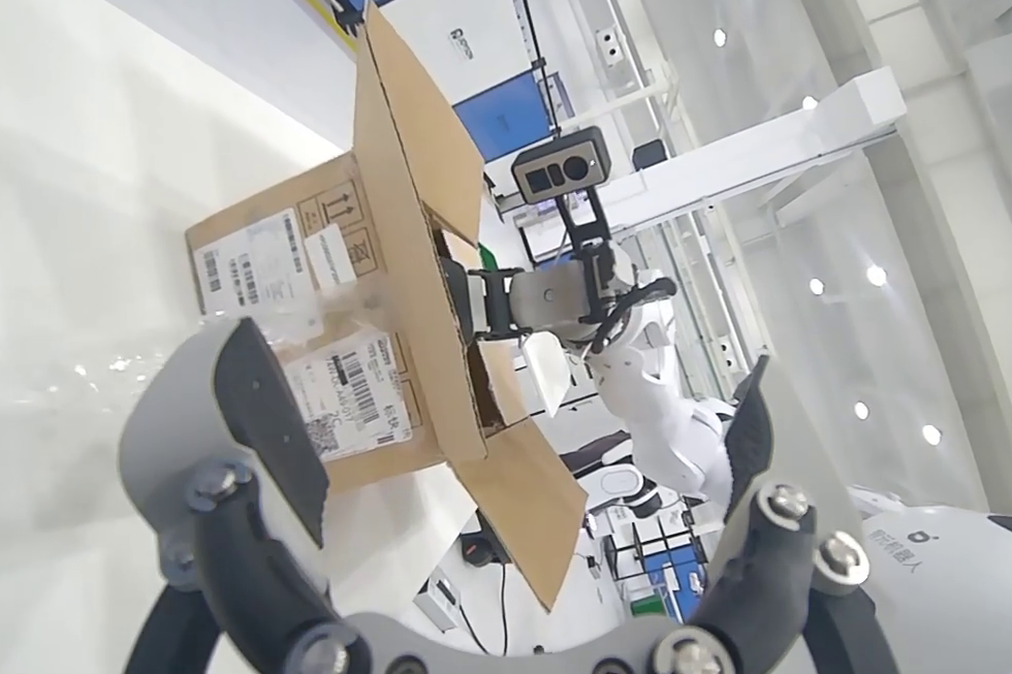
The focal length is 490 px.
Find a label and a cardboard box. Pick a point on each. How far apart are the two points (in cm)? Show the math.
Label: pixel (345, 385), depth ~ 36.6 cm
Cardboard box: pixel (336, 253), depth ~ 36.3 cm
Difference in the image plane ~ 9.8 cm
Depth difference = 36.6 - 36.3 = 0.3 cm
Total distance = sqrt(difference in the image plane**2 + depth difference**2) = sqrt(9.8**2 + 0.3**2) = 9.8 cm
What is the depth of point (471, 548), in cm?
215.7
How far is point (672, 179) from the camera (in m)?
5.146
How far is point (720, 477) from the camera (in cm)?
51.1
